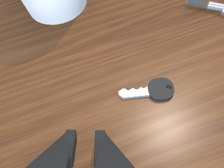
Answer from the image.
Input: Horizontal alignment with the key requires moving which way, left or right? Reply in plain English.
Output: From what I can see, right.
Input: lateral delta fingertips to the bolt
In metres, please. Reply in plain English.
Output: 0.102 metres to the right, approximately.
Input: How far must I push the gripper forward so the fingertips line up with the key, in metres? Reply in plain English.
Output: 0.034 metres in the pointing direction.
